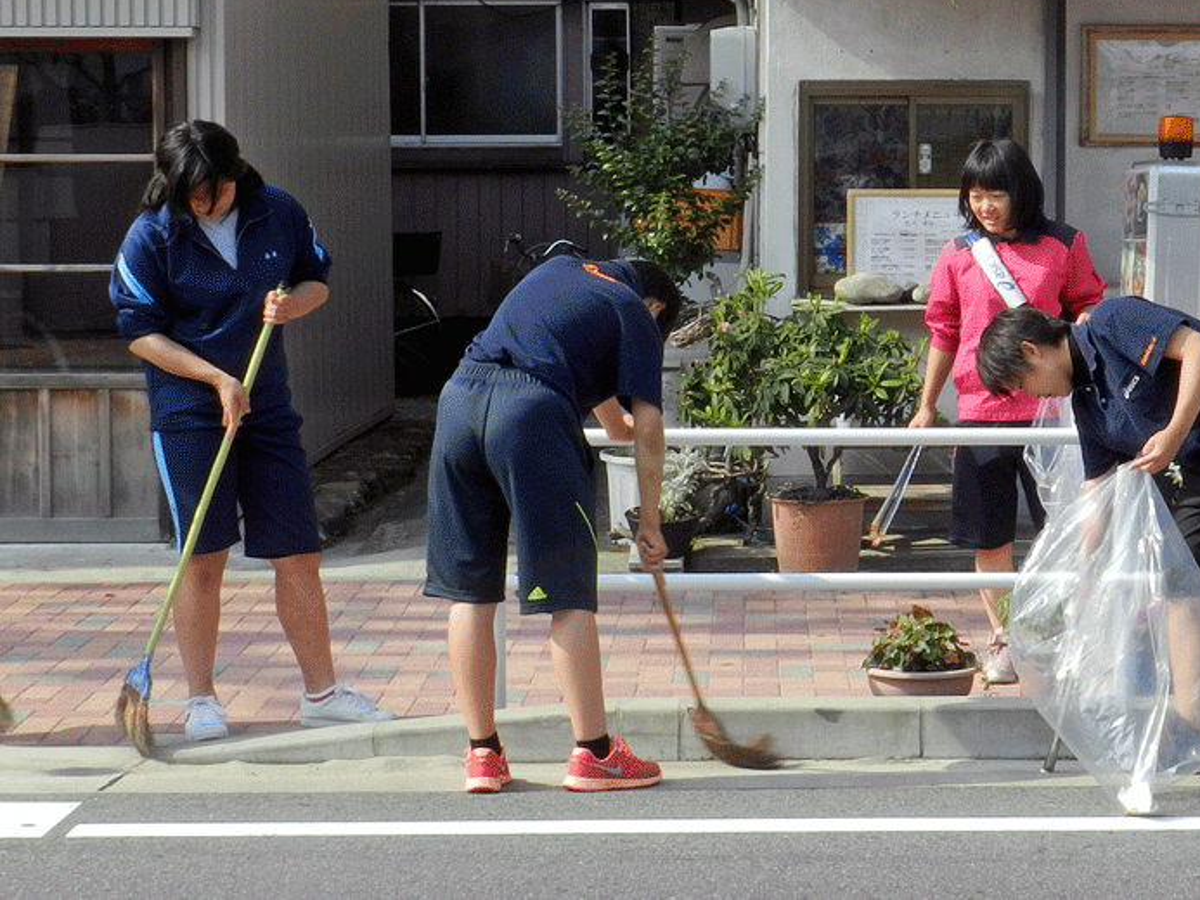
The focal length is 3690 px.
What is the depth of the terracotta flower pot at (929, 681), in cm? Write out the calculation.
Edges: (868, 682), (973, 681)
True size: about 32.9 cm
Size in pixels = sqrt((973 - 868)^2 + (682 - 681)^2) = 105 px
Depth = focal length * true size / size in pixels = 3690 * 32.9 / 105 = 1156.2 cm
